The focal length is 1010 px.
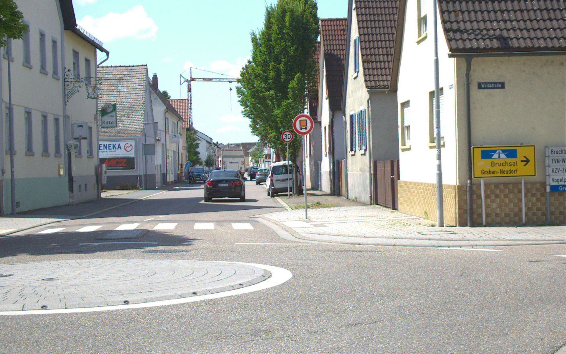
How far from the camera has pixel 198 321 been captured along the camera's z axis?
371 inches

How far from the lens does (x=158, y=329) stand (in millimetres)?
9097

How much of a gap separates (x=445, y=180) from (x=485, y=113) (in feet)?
9.31

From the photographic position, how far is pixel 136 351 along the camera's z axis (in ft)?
26.7

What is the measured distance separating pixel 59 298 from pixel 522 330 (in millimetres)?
4877

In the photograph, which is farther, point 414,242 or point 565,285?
point 414,242

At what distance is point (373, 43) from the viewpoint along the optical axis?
3698cm

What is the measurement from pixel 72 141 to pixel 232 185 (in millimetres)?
7374

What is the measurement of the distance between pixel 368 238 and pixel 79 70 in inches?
1166

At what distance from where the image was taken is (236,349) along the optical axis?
8.15 metres

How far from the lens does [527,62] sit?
22082 mm

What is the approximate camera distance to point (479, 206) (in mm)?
21834

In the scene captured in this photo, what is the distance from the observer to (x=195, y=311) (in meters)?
10.2

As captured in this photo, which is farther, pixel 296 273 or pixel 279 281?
pixel 296 273

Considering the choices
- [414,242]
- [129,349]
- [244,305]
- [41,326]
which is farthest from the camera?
[414,242]

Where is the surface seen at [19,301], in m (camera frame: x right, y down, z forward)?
(-2.78, 1.35, 10.72)

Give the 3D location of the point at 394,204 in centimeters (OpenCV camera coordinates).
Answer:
(382, 105, 3410)

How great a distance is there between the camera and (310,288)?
11732mm

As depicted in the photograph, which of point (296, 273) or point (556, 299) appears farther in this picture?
point (296, 273)

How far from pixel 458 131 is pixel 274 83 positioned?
2783 centimetres

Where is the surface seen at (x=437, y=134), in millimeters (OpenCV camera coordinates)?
(3905, -958, 25249)

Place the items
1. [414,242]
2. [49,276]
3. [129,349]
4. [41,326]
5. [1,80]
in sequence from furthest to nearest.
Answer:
1. [1,80]
2. [414,242]
3. [49,276]
4. [41,326]
5. [129,349]

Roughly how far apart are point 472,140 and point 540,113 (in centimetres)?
161
